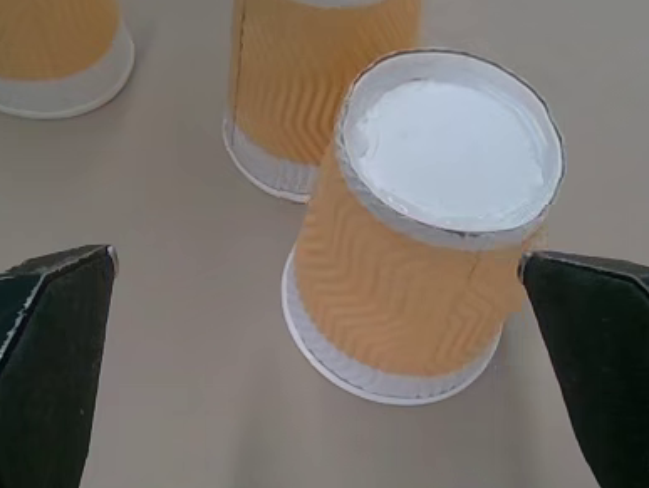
what depth is pixel x=254, y=173 at
Report lengths in metres. Number only. -> 0.235
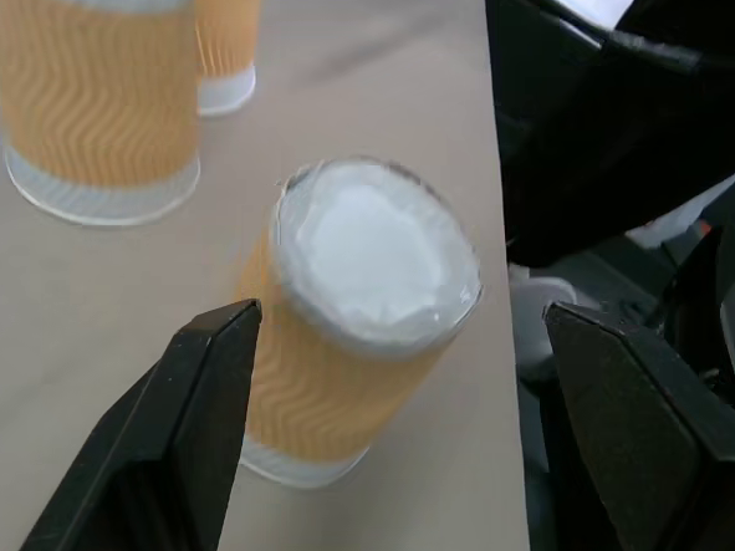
what depth is pixel x=0, y=333 at
Report lengths in metres. Number only. -> 0.152
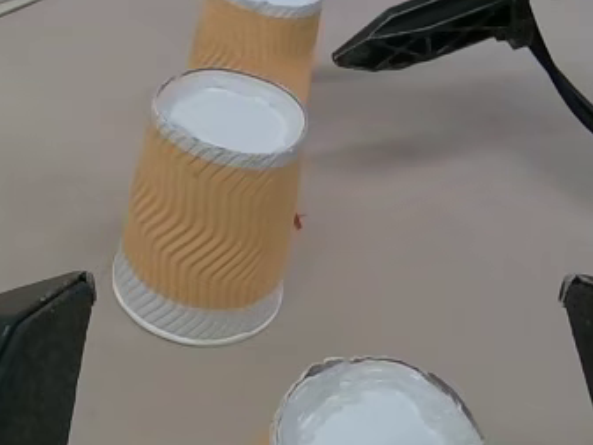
what depth is pixel x=9, y=53 at
Report lengths in metres. Number only. -> 0.385
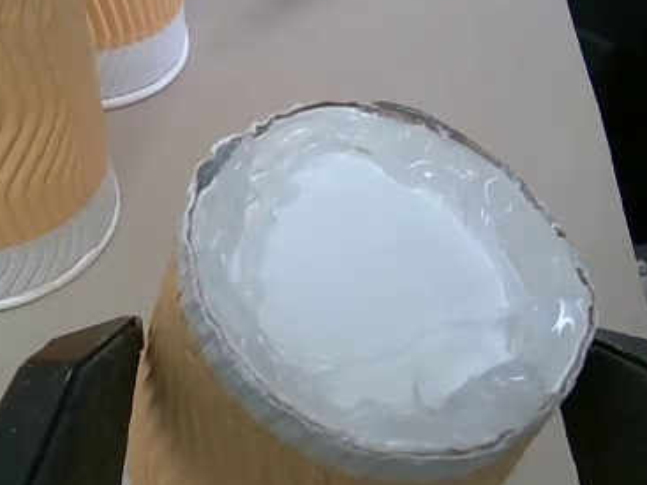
what depth is pixel x=96, y=305 at
Report lengths in metres. Number only. -> 0.171
